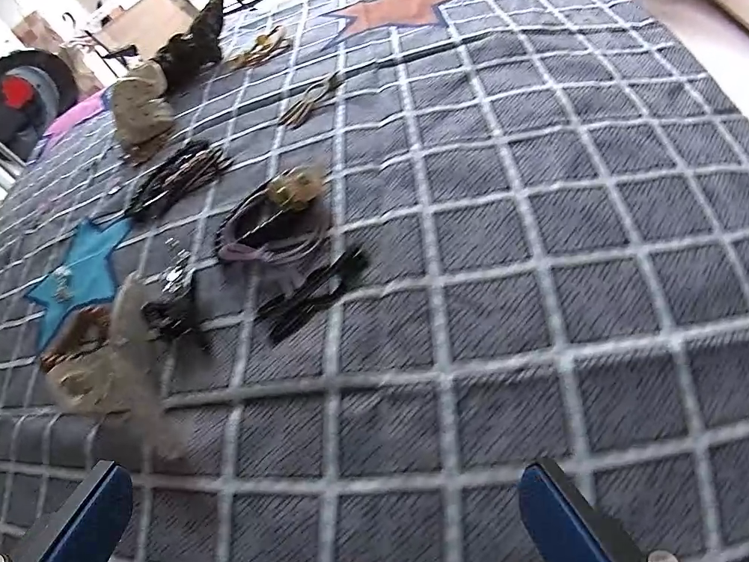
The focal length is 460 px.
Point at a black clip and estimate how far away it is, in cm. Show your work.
Pixel: (289, 311)
Edges: (271, 322), (368, 258)
Span in the image = sqrt((368 - 271)^2 + (322 - 258)^2) = 116 px
Real span ≈ 5.1 cm
Depth = focal length * real span / span in the image = 460 * 5.1 / 116 = 20.2 cm
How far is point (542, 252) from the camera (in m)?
0.166
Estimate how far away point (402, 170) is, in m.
0.216
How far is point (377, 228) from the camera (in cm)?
20.5
